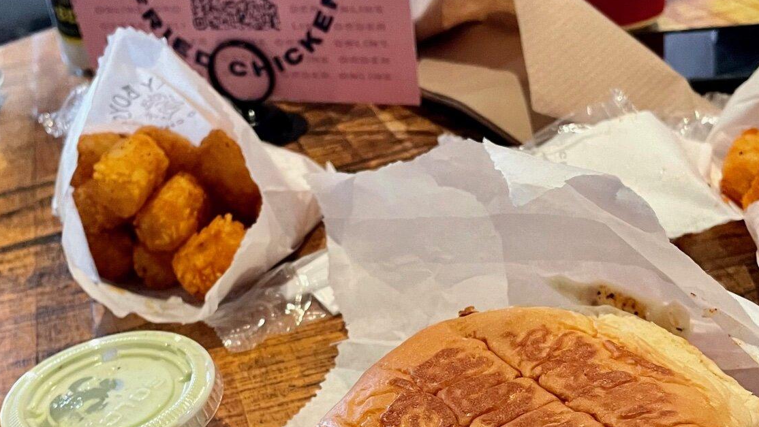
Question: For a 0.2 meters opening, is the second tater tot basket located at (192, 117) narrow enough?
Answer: Yes.

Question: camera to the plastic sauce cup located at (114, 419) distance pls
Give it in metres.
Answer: 0.443 meters.

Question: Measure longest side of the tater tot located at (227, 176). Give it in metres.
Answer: 0.038 meters.

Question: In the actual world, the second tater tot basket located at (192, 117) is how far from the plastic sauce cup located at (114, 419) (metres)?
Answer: 0.171 meters.

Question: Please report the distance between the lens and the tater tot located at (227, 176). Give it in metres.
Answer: 0.543 meters.

